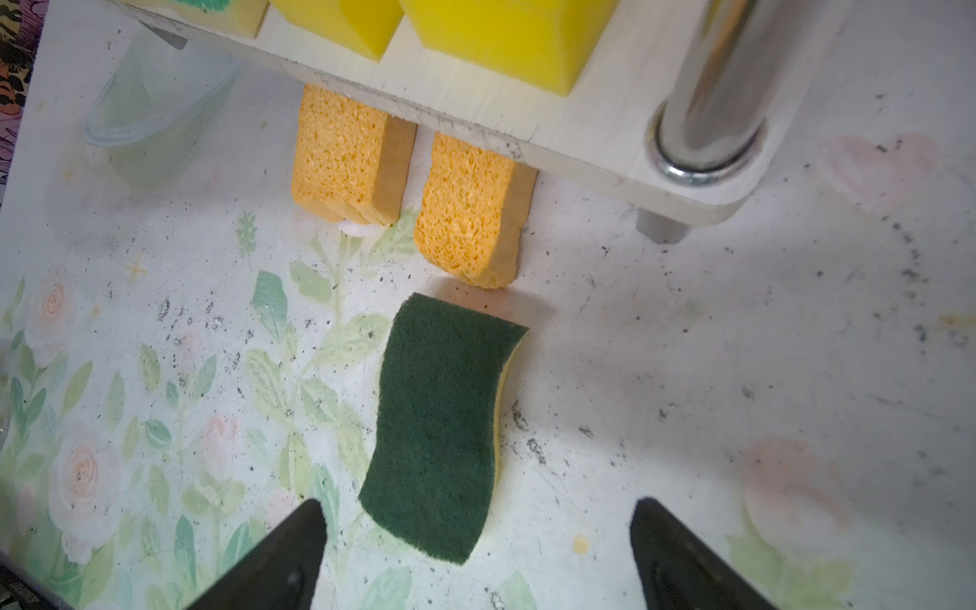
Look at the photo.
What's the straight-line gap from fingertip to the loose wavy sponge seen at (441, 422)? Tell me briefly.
Estimated at 7.7 centimeters.
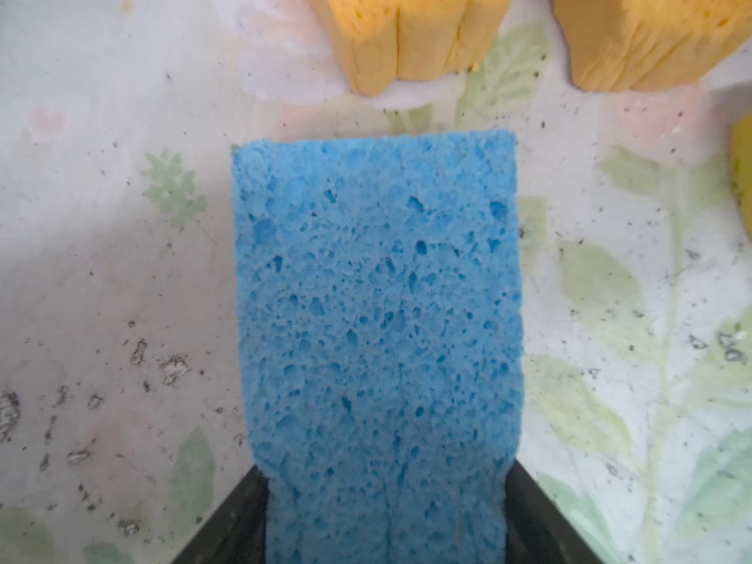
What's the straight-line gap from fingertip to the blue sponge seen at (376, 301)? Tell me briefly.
Estimated at 4.7 centimeters.
